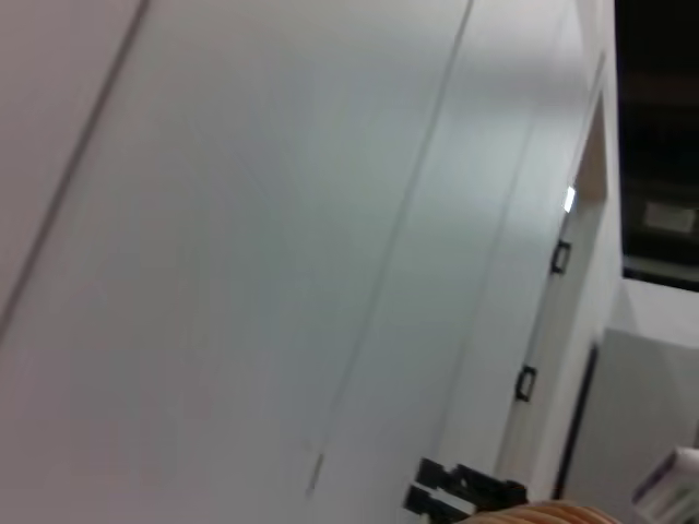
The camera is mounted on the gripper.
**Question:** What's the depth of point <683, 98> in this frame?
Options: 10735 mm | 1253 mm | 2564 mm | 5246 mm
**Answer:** 2564 mm

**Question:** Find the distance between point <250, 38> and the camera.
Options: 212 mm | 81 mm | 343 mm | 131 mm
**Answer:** 343 mm

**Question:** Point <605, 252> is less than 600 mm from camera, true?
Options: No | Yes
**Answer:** No

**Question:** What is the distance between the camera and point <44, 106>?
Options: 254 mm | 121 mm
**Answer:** 254 mm

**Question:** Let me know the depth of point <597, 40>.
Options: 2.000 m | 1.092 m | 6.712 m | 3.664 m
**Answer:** 1.092 m

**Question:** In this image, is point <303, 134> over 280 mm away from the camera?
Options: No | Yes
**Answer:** Yes

